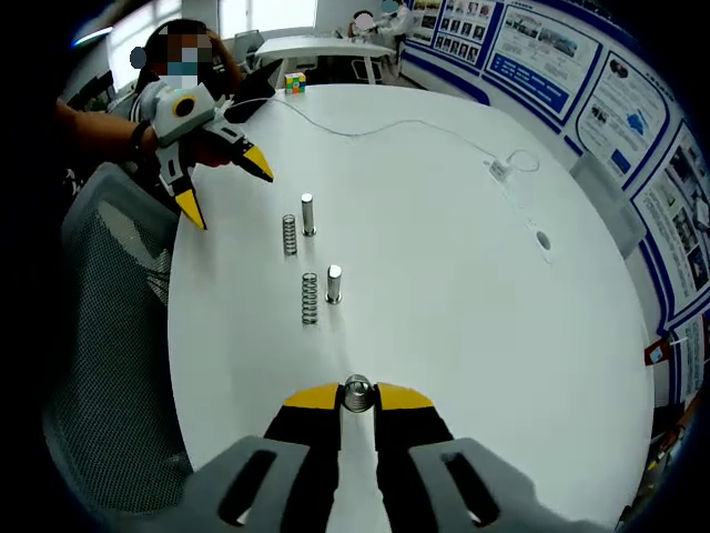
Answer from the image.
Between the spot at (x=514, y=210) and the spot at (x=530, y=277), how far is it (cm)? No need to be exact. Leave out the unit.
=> 14
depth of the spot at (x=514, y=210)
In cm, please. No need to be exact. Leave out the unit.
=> 36
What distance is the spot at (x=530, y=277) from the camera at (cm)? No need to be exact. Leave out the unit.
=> 29
